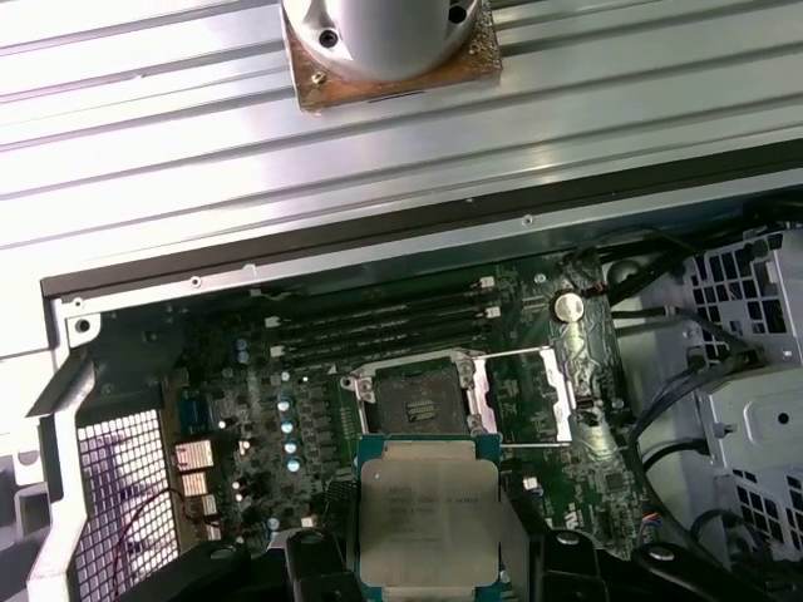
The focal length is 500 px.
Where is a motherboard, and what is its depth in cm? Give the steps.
Location: (499, 348)
Opposite edges: (175, 401), (628, 406)
Span in pixels = sqrt((628 - 175)^2 + (406 - 401)^2) = 453 px
True span: about 30.9 cm
Distance = focal length * true span / span in pixels = 500 * 30.9 / 453 = 34.1 cm
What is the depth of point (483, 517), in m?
0.151
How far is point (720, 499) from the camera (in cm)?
35.0
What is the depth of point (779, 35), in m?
0.374
